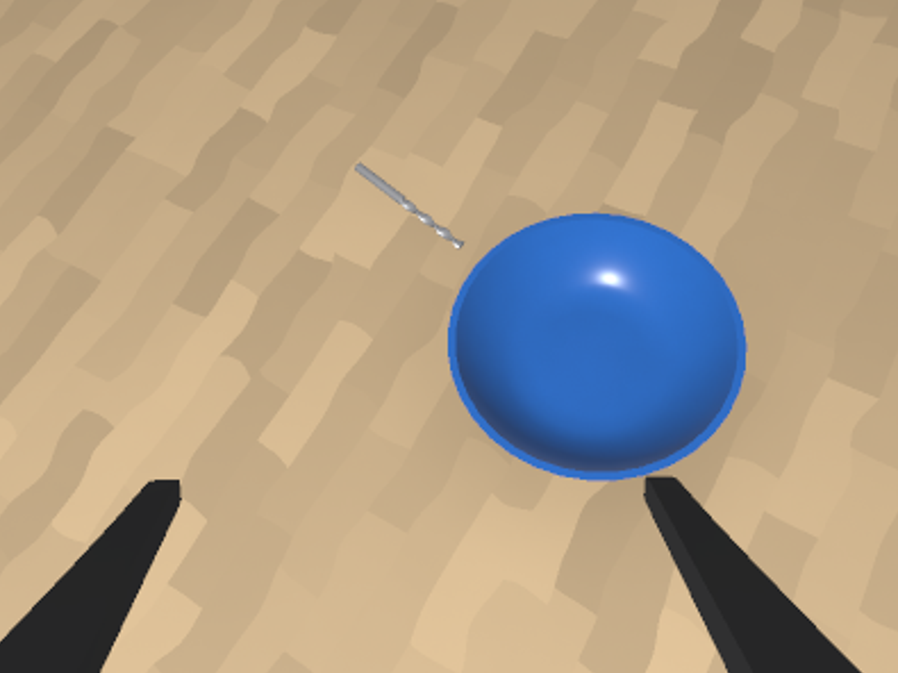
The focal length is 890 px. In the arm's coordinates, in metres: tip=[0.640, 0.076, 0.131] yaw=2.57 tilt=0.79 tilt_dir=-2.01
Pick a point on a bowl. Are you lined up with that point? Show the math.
Bowl: pixel (596, 346)
Spot straight below the gripper: (485, 630)
Gap right in the picture ≈ 0.050 m
Gap up in the picture ≈ 0.105 m
Picture right, in the arm's axes = (cos(yaw), sin(yaw)) = (cos(2.57), sin(2.57)) = (-0.841, 0.541)
Picture up, in the arm's axes = (-sin(yaw), cos(yaw)) = (-0.541, -0.841)
Move = gap right × picture right + gap up × picture up = 0.050 × (-0.841, 0.541) + 0.105 × (-0.541, -0.841) = (-0.099, -0.061) m
Target = tip + move = (0.640, 0.076) + (-0.099, -0.061) = (0.541, 0.015) m
Distance to move = √((-0.099)² + (-0.061)²) = 0.116 m
Lined up (within 0.02 m)? 0.116 ≥ 0.02, so no
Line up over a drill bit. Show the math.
Drill bit: pixel (405, 203)
Spot straight below the gripper: (485, 630)
Gap right in the picture ≈ -0.026 m
Gap up in the picture ≈ 0.182 m
Picture right, in the arm's axes = (cos(yaw), sin(yaw)) = (cos(2.57), sin(2.57)) = (-0.841, 0.541)
Picture up, in the arm's axes = (-sin(yaw), cos(yaw)) = (-0.541, -0.841)
Move = gap right × picture right + gap up × picture up = -0.026 × (-0.841, 0.541) + 0.182 × (-0.541, -0.841) = (-0.077, -0.167) m
Target = tip + move = (0.640, 0.076) + (-0.077, -0.167) = (0.563, -0.091) m
Distance to move = √((-0.077)² + (-0.167)²) = 0.184 m
Lined up before the move (within 0.02 m)? 0.184 ≥ 0.02, so no
